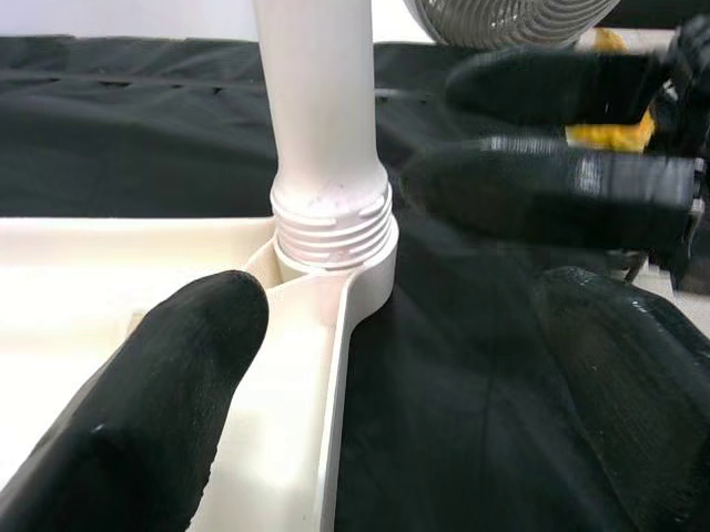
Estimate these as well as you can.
Where along the depth axis is pixel 181,294, counting from the camera (inches)? Format: JSON

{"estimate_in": 3.5}

Tell me how far into the scene pixel 236,354 sits, measured from the camera. Use inches. Format: JSON

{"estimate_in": 3.3}

Which sits closer to the camera, pixel 617,336 or pixel 443,401, in this frame? Format: JSON

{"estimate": "pixel 617,336"}

What's the z-distance of pixel 362,233 from the camera (inches)? Format: JSON

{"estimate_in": 6.9}

How far back from the lens is pixel 442,484 (inches)? Format: JSON

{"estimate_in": 5.9}

